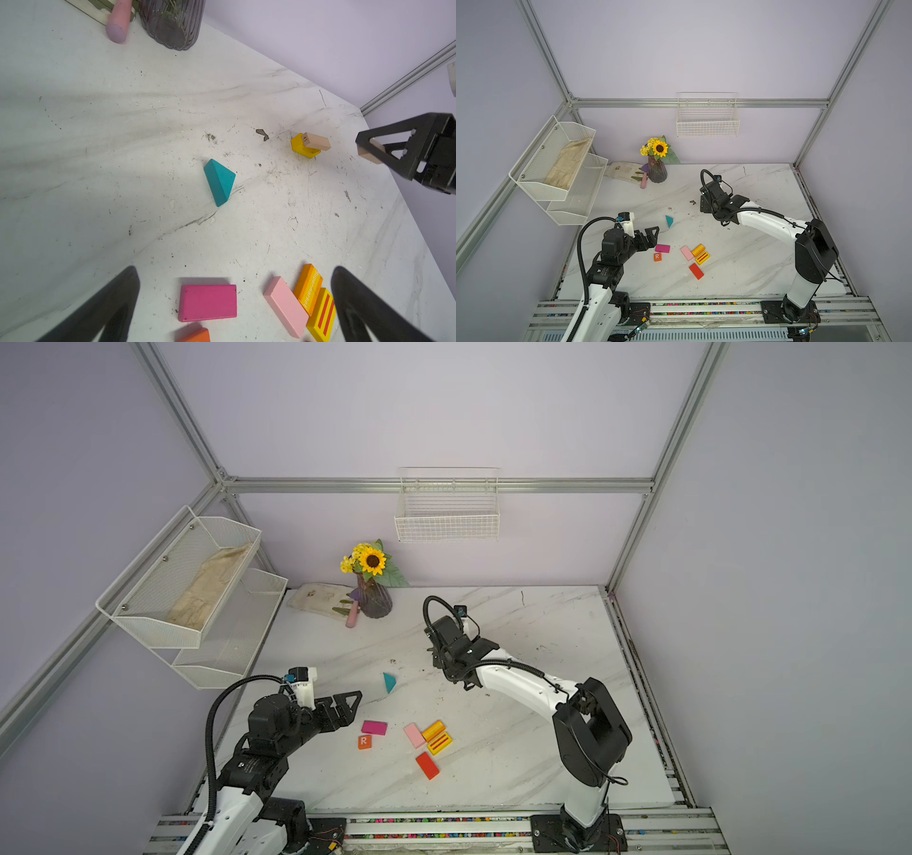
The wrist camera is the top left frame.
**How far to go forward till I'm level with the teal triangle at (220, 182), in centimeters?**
15.8

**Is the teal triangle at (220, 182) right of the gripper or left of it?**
left

